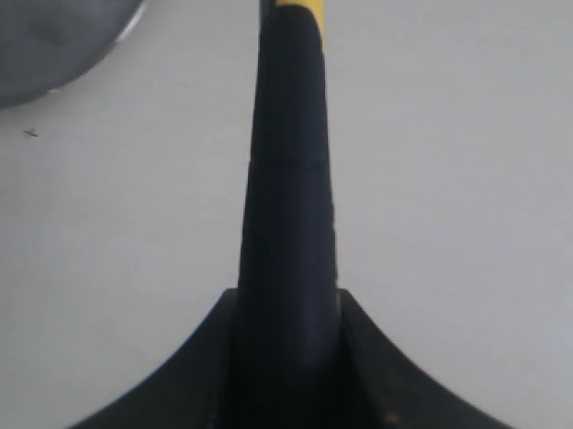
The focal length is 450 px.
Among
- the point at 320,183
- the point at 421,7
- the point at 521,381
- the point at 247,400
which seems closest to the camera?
the point at 247,400

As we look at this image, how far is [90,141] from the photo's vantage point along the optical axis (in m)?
0.300

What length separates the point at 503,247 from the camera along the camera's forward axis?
0.272 metres

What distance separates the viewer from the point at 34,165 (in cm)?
30.0

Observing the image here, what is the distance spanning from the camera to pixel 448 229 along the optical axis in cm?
27.6

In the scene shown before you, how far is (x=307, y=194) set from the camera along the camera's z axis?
91mm

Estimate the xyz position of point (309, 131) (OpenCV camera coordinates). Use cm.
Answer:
(0.5, -1.8, 9.8)

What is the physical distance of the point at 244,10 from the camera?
0.308 meters

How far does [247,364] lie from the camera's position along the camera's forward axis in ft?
0.265

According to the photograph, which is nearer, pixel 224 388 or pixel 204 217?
pixel 224 388

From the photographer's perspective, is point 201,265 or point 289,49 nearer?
point 289,49

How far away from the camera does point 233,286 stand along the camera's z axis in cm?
28.0

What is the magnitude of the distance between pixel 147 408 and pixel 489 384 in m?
0.247

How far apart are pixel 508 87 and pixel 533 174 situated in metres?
0.058

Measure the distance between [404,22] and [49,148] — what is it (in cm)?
25.1

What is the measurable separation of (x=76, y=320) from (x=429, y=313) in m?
0.213

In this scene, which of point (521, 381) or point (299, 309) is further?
point (521, 381)

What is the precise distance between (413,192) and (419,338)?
87 millimetres

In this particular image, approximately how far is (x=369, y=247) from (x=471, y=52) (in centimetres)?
14.4

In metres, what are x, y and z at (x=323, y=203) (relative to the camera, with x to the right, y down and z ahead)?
(0.008, -0.002, 0.093)

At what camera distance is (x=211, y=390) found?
71 millimetres

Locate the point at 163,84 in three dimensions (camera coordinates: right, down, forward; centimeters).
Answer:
(-8.3, -8.8, 30.3)

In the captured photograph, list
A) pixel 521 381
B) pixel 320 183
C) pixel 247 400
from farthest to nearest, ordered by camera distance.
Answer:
pixel 521 381
pixel 320 183
pixel 247 400
